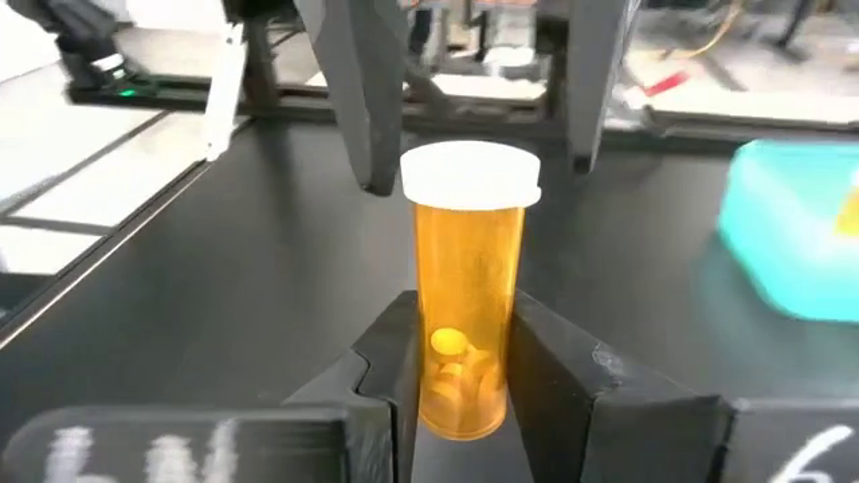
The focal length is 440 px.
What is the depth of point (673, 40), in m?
3.524
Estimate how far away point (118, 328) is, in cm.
27.4
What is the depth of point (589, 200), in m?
0.386
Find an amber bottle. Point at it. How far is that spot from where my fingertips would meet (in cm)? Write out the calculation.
Where the fingertips would meet: pixel (469, 312), depth: about 10.9 cm
Amber bottle: pixel (465, 290), depth: about 7.9 cm
Ahead = object depth - fingertip depth = 7.9 - 10.9 = -3.0 cm
Right of the fingertips: about -0.4 cm
Down from the fingertips: about -0.9 cm
Straight-line distance = sqrt(ahead^2 + right^2 + down^2) = sqrt((-3.0)^2 + (-0.4)^2 + (-0.9)^2) = 3.2 cm
